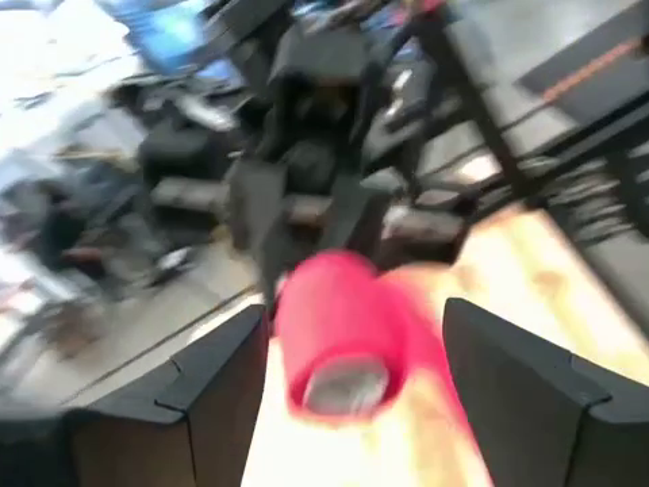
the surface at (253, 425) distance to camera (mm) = 89
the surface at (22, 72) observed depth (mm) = 3721
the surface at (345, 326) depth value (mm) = 152
